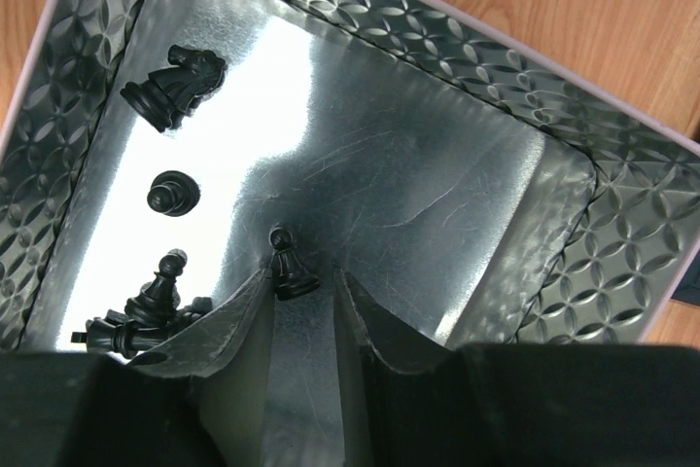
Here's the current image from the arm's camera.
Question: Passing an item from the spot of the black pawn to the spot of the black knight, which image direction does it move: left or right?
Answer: left

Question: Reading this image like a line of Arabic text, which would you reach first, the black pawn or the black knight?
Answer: the black pawn

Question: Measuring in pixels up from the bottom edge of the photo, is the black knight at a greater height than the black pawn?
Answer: yes

